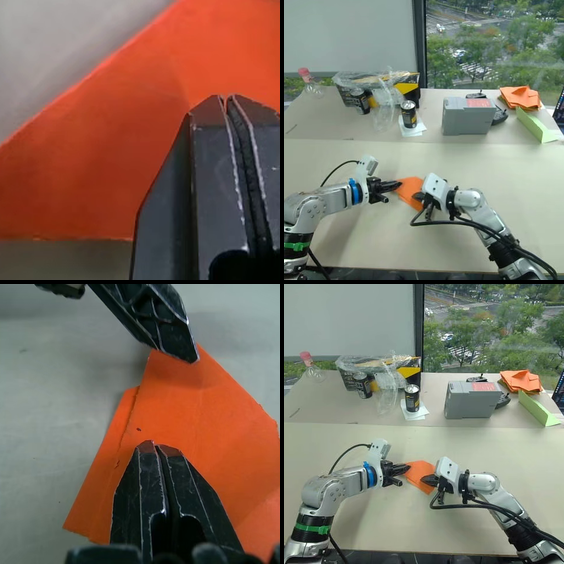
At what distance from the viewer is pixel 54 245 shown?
10.0 cm

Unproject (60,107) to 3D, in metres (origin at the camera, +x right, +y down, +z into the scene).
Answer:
(-0.018, -0.007, 0.109)

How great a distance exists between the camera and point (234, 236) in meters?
0.061

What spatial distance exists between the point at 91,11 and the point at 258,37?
50mm

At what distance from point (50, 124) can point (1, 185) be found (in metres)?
0.017

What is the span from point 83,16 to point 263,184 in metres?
0.075

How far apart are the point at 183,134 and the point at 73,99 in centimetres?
3.7

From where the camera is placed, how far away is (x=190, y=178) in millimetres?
71

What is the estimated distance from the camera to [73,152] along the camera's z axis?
0.102 meters

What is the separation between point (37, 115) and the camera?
4.21 inches

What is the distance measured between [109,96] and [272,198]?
58 millimetres

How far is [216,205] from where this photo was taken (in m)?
0.064

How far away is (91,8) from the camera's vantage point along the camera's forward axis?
12.4 centimetres

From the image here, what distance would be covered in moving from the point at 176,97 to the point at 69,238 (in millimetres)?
42

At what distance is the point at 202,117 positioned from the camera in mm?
81

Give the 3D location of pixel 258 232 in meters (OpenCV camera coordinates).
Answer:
(0.015, 0.012, 0.063)

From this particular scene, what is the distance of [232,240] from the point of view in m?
0.061

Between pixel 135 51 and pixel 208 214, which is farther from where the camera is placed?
pixel 135 51

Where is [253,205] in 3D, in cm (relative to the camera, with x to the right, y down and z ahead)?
(1.6, 0.9, 6.6)
